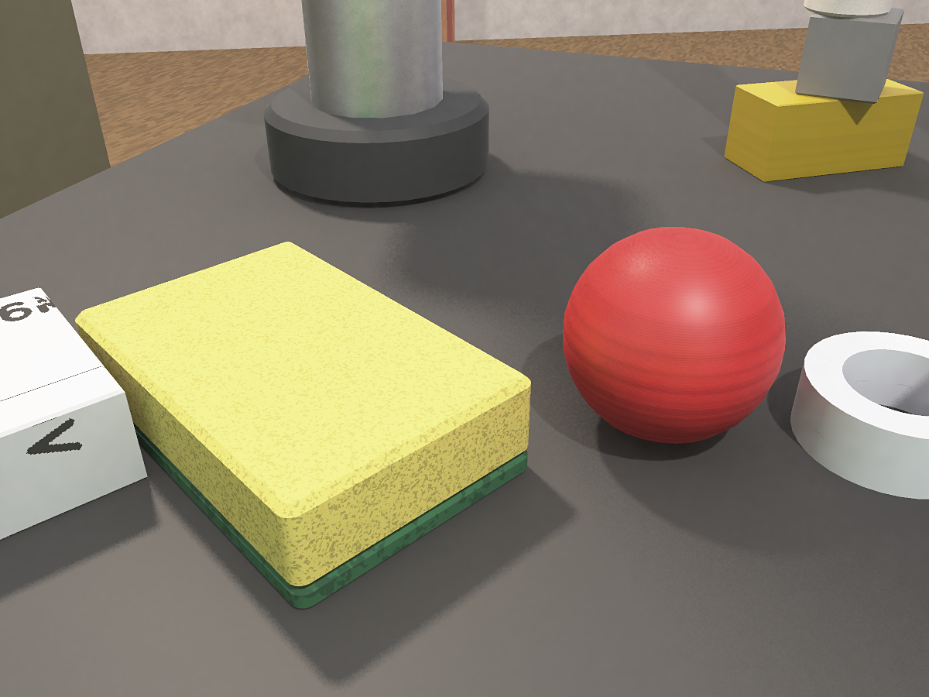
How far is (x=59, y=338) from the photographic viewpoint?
22.8 cm

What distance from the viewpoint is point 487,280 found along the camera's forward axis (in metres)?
0.319

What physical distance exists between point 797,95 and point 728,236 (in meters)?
0.097

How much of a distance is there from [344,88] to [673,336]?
0.230 m

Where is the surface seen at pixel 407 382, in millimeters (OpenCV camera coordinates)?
(-14, 8, 208)

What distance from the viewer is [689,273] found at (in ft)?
0.665

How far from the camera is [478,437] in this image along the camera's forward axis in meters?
0.203

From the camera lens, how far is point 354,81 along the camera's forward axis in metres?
0.369

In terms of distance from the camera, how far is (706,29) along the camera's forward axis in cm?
360.6

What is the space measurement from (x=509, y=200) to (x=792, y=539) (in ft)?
0.732

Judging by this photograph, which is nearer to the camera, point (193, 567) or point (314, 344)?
point (193, 567)

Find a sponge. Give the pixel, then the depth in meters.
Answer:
[310,412], 0.198 meters

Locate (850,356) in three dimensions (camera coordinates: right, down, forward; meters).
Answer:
(0.109, 0.002, 0.237)

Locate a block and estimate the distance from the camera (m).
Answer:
(848, 56), 0.379 m

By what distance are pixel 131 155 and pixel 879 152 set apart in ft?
7.340

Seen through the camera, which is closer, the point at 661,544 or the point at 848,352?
the point at 661,544

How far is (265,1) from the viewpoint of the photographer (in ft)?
10.833

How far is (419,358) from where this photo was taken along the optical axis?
0.713 feet

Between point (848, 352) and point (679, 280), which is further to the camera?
point (848, 352)
